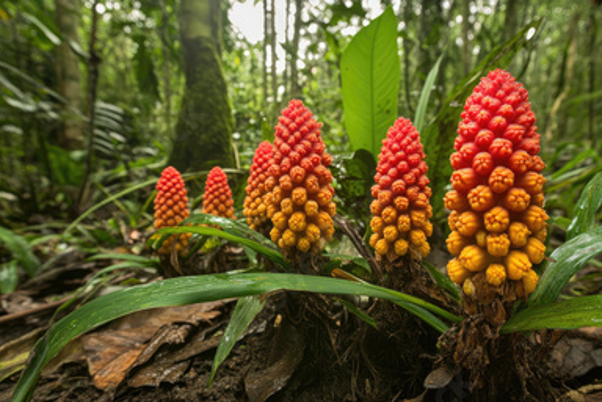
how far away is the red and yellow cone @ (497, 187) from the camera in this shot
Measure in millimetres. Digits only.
189
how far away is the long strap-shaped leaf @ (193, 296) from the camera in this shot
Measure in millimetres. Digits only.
182
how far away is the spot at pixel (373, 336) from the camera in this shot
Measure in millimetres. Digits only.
256
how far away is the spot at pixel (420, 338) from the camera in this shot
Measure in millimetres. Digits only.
249
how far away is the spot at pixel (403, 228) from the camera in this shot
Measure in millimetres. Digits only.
237
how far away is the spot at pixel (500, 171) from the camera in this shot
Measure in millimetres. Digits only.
188
